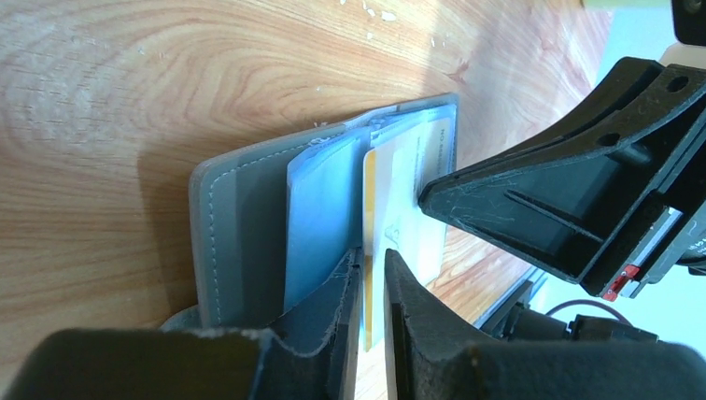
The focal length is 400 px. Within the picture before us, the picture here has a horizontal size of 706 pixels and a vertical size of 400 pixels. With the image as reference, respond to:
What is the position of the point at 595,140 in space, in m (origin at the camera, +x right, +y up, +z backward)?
(0.101, 0.025, -0.161)

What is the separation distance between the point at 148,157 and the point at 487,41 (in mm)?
200

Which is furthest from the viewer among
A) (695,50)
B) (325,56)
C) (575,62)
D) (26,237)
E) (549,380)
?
(575,62)

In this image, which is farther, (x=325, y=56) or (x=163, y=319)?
(x=325, y=56)

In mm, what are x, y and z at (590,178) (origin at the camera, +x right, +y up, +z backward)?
(104, 10, -170)

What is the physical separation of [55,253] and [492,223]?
6.17 inches

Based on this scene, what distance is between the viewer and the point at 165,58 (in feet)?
0.29

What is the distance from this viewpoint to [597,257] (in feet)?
0.56

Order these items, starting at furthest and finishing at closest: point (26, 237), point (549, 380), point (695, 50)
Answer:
1. point (695, 50)
2. point (26, 237)
3. point (549, 380)

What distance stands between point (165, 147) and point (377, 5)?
90mm

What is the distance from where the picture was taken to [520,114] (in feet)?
1.04

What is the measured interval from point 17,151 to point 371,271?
111 millimetres

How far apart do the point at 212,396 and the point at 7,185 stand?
0.226 ft

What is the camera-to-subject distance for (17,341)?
0.08 m

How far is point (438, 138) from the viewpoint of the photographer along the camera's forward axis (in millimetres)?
186

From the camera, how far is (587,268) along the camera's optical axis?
0.570 feet

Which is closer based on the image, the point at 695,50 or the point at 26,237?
the point at 26,237

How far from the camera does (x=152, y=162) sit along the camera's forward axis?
94 mm

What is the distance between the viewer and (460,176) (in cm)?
17.7

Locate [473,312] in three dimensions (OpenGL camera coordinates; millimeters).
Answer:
(110, -102, -358)

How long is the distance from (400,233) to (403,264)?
0.166ft

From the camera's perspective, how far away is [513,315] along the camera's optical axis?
0.44 metres

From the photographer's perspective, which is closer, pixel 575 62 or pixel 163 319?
pixel 163 319
